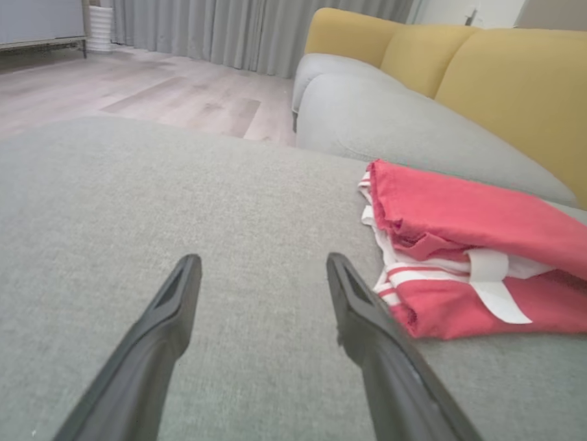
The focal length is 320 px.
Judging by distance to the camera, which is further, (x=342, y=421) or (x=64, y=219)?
(x=64, y=219)

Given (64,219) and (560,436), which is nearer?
(560,436)

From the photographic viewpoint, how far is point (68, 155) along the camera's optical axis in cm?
29.3

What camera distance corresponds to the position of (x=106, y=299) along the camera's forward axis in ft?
0.547

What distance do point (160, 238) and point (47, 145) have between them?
208 mm

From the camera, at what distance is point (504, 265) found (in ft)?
0.736

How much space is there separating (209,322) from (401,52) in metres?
2.428

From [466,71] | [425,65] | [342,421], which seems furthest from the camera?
[425,65]

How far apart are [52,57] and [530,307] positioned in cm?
310.5

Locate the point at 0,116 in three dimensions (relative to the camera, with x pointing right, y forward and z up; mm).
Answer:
(-1215, 1188, 438)

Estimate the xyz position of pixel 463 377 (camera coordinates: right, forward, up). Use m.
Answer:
(0.094, 0.178, -0.087)

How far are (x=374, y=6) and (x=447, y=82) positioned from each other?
215.5 cm

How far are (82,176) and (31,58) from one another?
107.75 inches

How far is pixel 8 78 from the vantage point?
5.254 feet

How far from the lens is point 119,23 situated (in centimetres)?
314.5

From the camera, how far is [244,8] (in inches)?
122.76

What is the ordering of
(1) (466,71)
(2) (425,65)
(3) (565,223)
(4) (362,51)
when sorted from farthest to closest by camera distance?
(4) (362,51) → (2) (425,65) → (1) (466,71) → (3) (565,223)

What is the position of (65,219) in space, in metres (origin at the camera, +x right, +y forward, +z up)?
(-0.164, 0.211, 0.001)

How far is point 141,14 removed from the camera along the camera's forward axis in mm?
3121

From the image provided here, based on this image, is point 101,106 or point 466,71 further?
point 101,106

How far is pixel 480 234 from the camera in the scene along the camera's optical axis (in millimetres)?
221

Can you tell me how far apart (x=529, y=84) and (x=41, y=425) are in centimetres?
129.2

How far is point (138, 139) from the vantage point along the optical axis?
35.7cm
